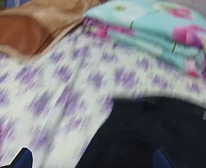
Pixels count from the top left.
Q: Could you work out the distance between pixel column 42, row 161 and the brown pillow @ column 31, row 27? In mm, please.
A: 366 mm
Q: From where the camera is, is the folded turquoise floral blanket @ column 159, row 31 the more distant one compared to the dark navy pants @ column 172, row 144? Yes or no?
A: yes
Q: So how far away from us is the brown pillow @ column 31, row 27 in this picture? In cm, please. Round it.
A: 41 cm
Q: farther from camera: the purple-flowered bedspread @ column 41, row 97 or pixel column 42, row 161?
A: the purple-flowered bedspread @ column 41, row 97
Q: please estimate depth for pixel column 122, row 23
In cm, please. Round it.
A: 47 cm
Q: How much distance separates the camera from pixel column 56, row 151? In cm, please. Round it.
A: 22 cm
